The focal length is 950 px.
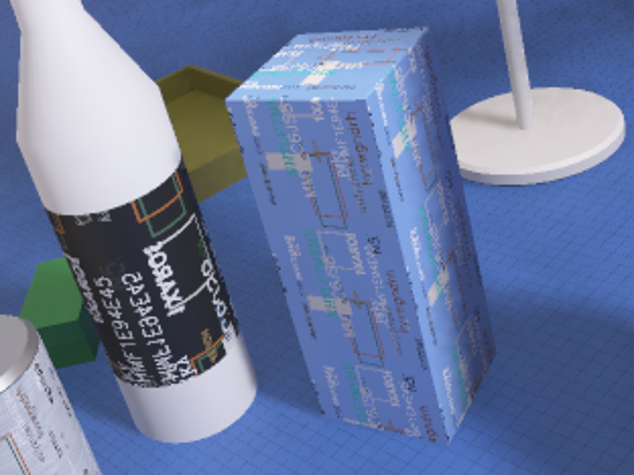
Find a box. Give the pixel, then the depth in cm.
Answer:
(368, 226), 42.8 cm

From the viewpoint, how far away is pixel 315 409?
1.736 feet

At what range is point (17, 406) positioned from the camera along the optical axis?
1.406 ft

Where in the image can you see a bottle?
[116, 191]

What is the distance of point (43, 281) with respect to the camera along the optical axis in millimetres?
641

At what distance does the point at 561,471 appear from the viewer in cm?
46.2

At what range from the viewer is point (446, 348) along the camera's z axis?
47.7 cm
